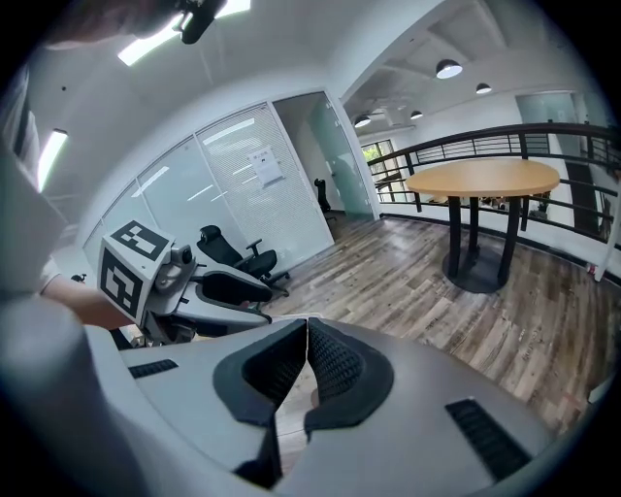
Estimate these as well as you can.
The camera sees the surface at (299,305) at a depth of 4.6 feet.
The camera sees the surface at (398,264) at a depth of 4.2 feet.
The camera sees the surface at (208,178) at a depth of 5.3 feet.
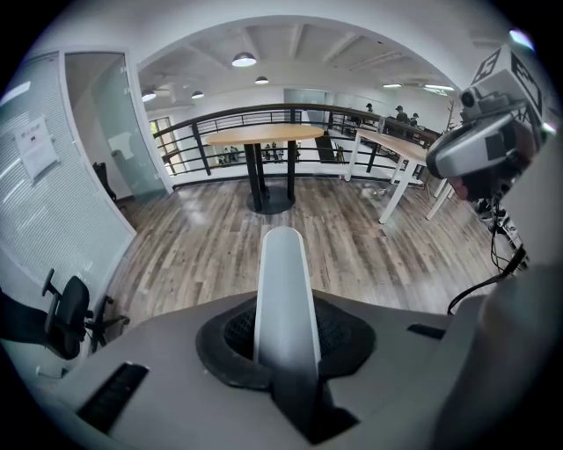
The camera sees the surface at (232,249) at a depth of 3.4 feet.
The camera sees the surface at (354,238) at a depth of 3.6 feet.
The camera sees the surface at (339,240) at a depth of 3.6 feet.
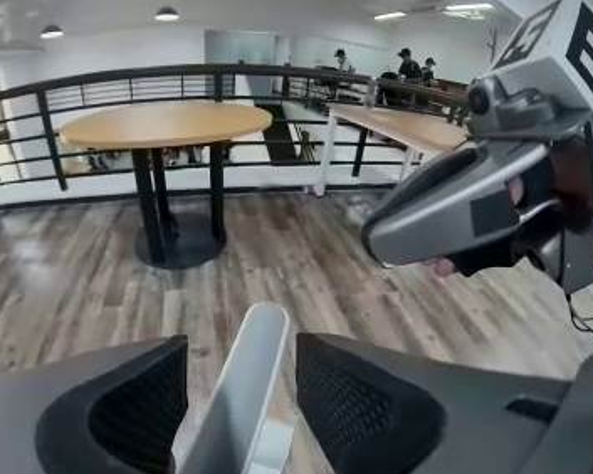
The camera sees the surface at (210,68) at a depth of 4.9 feet.
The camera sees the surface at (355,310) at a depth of 4.0 feet.
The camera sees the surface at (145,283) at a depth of 3.6 feet.
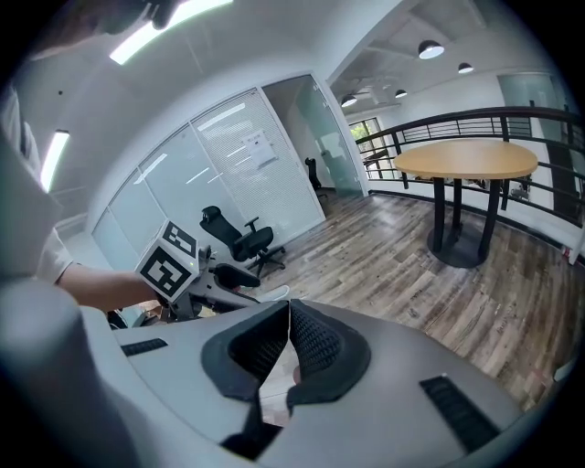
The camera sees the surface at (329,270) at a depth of 4.3 feet.
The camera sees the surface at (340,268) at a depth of 4.2 feet.
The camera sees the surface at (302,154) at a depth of 11.3 feet.
